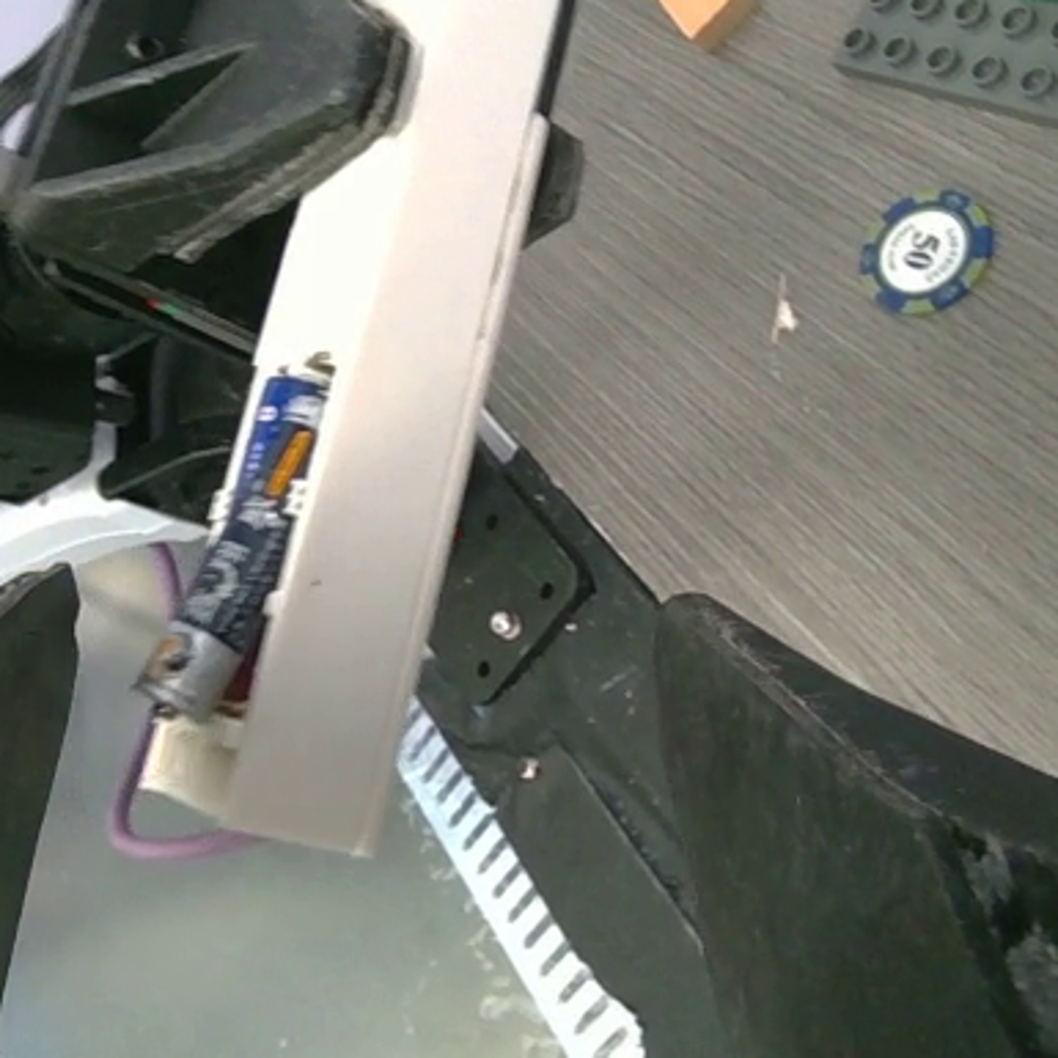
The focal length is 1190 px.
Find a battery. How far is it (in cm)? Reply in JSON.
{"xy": [218, 619], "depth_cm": 14.9}
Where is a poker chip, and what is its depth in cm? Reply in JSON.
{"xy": [930, 243], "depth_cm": 36.4}
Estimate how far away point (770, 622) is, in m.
0.379
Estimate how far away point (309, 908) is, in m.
0.499
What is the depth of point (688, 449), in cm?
41.5
